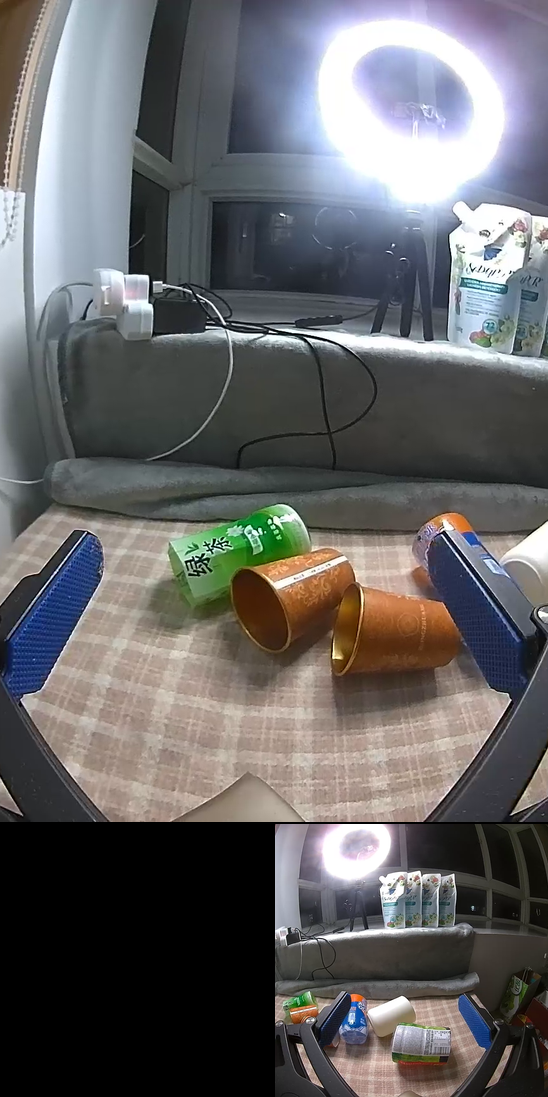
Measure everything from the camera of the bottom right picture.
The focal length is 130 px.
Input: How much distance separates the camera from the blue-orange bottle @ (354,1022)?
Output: Looks like 23 cm.
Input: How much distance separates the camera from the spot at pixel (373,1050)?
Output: Looks like 23 cm.
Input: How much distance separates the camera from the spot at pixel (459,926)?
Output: Looks like 41 cm.
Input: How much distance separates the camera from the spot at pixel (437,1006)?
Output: Looks like 36 cm.
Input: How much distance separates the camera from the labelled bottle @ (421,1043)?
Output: Looks like 18 cm.
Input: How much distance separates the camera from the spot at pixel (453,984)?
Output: Looks like 39 cm.
